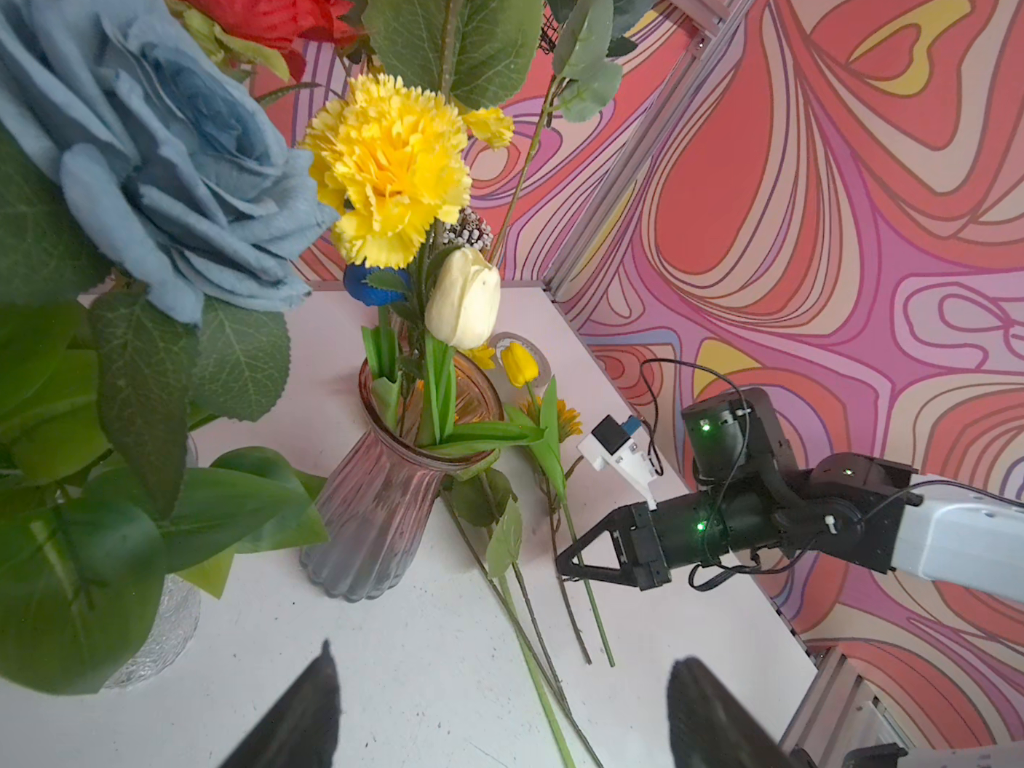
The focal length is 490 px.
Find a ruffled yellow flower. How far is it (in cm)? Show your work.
Pixel: (384, 139)
Opposite edges: (361, 75), (420, 244)
Apparent size = sqrt((420 - 361)^2 + (244 - 75)^2) = 179 px
Physical size ≈ 6.5 cm
Depth = focal length * physical size / apparent size = 490 * 6.5 / 179 = 17.8 cm
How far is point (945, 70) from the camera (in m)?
0.543
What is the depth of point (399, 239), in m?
0.186
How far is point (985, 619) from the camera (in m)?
0.582
